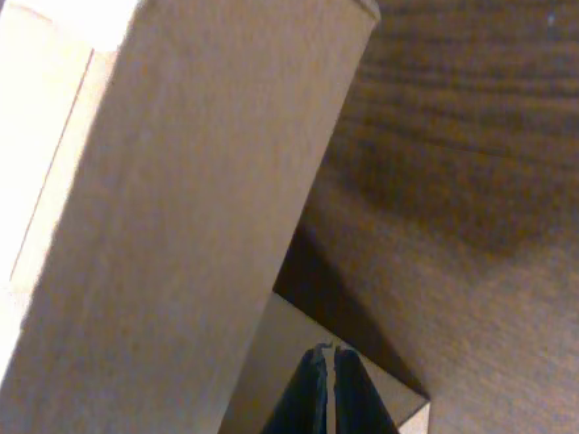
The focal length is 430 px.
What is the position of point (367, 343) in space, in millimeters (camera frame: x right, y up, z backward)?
(30, -48, -159)

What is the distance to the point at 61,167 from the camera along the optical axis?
0.207m

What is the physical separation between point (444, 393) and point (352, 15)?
4.63 inches

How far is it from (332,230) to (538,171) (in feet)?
0.265

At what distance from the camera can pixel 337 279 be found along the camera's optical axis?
0.537 ft

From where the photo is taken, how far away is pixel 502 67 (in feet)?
0.288

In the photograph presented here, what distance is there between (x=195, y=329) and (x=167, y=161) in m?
0.027

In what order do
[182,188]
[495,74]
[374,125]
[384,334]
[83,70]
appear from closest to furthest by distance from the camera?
[182,188] < [495,74] < [374,125] < [384,334] < [83,70]

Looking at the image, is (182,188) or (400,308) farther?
(400,308)

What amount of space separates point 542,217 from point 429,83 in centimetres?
4.2

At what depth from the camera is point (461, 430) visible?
0.131 m

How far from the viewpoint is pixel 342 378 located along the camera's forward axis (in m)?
0.076

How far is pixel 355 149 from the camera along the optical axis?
13.4 cm

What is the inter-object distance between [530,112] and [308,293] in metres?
0.122

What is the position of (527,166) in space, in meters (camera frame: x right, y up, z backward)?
(0.053, 0.011, -0.089)

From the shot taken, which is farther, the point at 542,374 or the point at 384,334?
the point at 384,334

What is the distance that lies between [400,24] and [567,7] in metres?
0.041

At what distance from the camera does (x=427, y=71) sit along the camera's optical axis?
0.104 m

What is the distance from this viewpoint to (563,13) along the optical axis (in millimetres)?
75

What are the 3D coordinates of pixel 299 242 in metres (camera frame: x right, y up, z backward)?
(0.005, -0.011, -0.178)

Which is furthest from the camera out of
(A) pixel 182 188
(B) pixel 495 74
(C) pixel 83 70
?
(C) pixel 83 70

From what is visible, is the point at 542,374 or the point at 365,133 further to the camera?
the point at 365,133

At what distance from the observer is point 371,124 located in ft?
0.410
